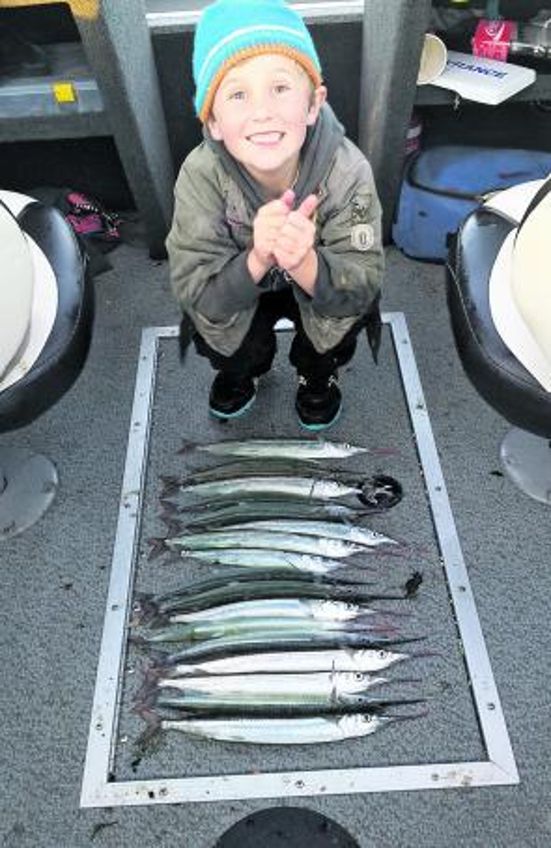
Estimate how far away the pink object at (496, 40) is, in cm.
267.4
